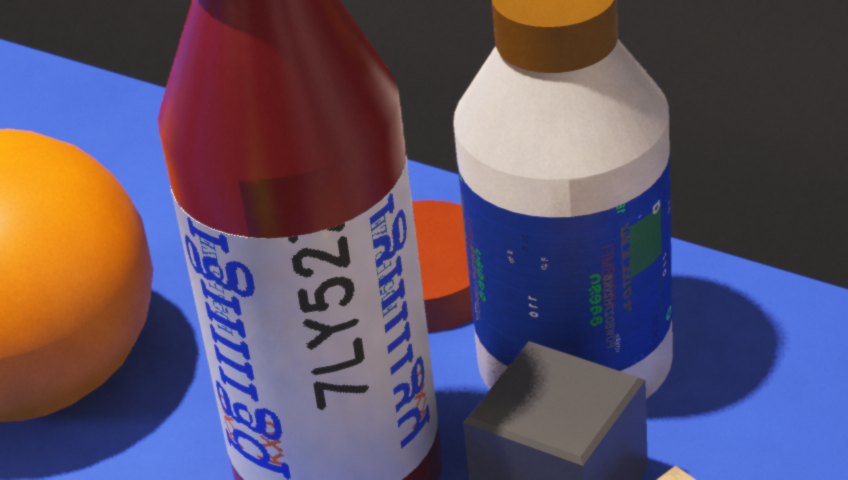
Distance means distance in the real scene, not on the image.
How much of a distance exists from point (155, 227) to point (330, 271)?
176mm

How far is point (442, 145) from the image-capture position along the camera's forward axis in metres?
0.82

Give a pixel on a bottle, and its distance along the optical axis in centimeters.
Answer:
(566,193), 47.2 centimeters

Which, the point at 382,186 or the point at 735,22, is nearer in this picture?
the point at 382,186

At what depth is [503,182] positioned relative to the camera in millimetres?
476

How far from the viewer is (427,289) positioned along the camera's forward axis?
0.55 m

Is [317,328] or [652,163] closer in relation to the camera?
[317,328]

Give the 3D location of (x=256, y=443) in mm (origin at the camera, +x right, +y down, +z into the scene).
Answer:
(-41, 50, 477)

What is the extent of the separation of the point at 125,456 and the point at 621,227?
0.490 ft

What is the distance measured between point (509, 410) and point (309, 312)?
0.06 metres

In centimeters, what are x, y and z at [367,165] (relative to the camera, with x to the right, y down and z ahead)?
(-1.2, -1.6, 43.0)

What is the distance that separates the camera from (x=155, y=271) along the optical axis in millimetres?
587

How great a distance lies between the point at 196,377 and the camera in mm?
548

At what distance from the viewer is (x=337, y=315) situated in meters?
0.45

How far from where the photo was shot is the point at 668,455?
0.51 m

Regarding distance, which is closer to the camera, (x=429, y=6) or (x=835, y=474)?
(x=835, y=474)

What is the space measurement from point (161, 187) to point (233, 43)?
0.694 feet

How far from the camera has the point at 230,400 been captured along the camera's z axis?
18.69 inches
